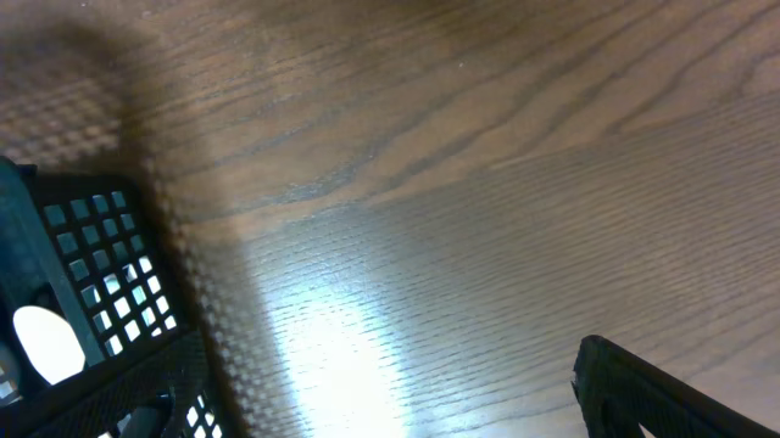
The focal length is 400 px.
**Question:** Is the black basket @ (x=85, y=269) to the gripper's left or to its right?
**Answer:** left

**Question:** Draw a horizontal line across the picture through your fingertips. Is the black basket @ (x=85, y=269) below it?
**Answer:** no

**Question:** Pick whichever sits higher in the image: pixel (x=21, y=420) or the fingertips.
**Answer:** the fingertips

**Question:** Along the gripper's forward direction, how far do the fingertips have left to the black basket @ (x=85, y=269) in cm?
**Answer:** 7.1

